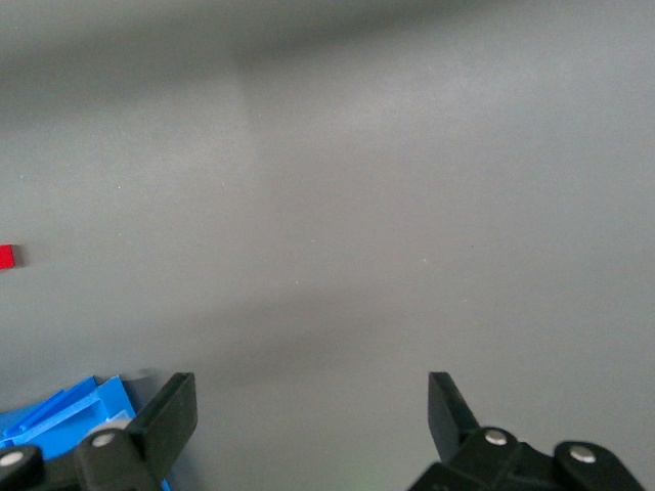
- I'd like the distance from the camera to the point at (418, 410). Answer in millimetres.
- Approximately 621 millimetres.
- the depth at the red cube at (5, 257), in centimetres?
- Estimated at 59 centimetres.
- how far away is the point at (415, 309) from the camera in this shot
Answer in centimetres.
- It's roughly 59 centimetres from the lens.
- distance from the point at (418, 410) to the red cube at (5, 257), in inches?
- I get 26 inches.
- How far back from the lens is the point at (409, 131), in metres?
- Looks like 0.54 metres.
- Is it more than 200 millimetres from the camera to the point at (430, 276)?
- yes
